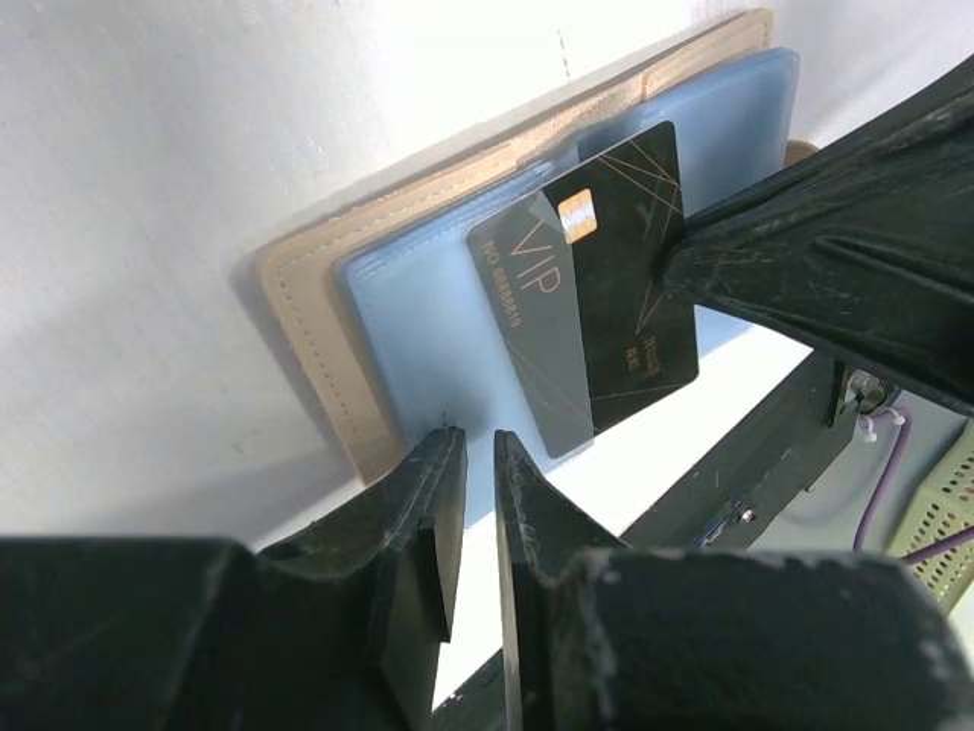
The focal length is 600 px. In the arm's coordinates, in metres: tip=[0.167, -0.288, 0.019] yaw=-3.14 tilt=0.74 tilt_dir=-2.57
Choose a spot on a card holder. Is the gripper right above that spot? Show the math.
Card holder: at (442, 364)
Going straight down, the gripper lands at: (464, 427)
Error right in the image ≈ -0.006 m
Error up in the image ≈ 0.021 m
Image right, in the arm's axes = (cos(yaw), sin(yaw)) = (cos(-3.14), sin(-3.14)) = (-1.000, -0.002)
Image up, in the arm's axes = (-sin(yaw), cos(yaw)) = (0.002, -1.000)
Move = error right · image right + error up · image up = -0.006 · (-1.000, -0.002) + 0.021 · (0.002, -1.000) = (0.006, -0.021) m
New position = tip + move = (0.167, -0.288) + (0.006, -0.021) = (0.173, -0.309) m
Distance to move = √(0.006² + (-0.021)²) = 0.022 m
Lined up (within 0.02 m)? 0.022 ≥ 0.02, so no
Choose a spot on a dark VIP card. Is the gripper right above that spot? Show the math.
Dark VIP card: at (576, 250)
Going straight down, the gripper lands at: (464, 427)
Error right in the image ≈ 0.027 m
Error up in the image ≈ 0.044 m
Image right, in the arm's axes = (cos(yaw), sin(yaw)) = (cos(-3.14), sin(-3.14)) = (-1.000, -0.002)
Image up, in the arm's axes = (-sin(yaw), cos(yaw)) = (0.002, -1.000)
Move = error right · image right + error up · image up = 0.027 · (-1.000, -0.002) + 0.044 · (0.002, -1.000) = (-0.027, -0.044) m
New position = tip + move = (0.167, -0.288) + (-0.027, -0.044) = (0.140, -0.332) m
Distance to move = √((-0.027)² + (-0.044)²) = 0.052 m
Lined up (within 0.02 m)? 0.052 ≥ 0.02, so no
